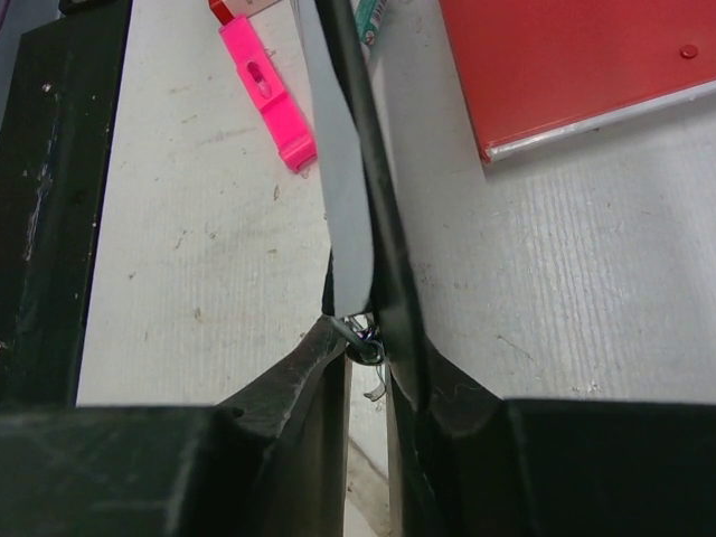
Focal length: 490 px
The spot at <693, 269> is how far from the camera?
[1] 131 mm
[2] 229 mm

2

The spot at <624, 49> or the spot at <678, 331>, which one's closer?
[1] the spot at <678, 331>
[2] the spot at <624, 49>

1

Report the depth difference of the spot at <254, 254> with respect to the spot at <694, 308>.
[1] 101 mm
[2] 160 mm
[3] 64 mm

1

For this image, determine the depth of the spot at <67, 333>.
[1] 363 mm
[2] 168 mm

1

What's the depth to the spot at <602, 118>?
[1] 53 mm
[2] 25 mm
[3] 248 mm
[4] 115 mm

3

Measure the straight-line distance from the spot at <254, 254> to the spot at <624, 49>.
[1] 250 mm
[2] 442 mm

1

